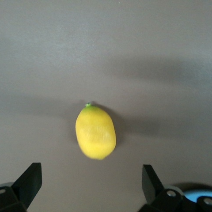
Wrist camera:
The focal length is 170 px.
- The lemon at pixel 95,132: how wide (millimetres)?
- It measures about 61 mm.
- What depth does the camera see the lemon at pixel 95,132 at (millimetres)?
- That's 257 mm.
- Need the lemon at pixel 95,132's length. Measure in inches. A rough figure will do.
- Roughly 4 in at its longest.
